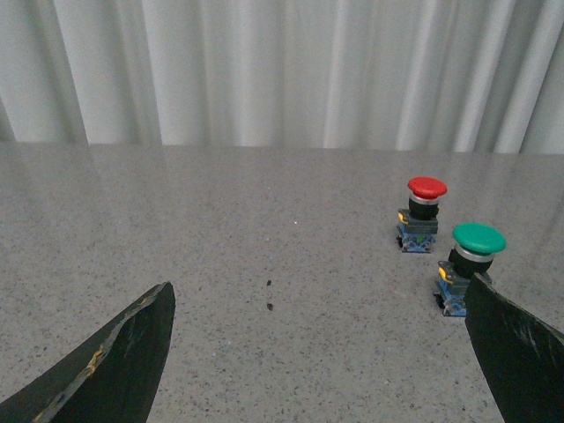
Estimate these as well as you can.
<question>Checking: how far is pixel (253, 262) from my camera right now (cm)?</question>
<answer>36.4 centimetres</answer>
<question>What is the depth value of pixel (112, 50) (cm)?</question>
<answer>62.5 centimetres</answer>
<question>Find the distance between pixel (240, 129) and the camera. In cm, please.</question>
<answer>67.4 centimetres</answer>
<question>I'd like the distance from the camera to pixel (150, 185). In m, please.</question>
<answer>0.529 metres</answer>
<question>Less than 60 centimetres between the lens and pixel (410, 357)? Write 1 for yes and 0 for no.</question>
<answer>1</answer>
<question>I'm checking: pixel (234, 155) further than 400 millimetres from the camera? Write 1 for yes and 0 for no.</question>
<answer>1</answer>
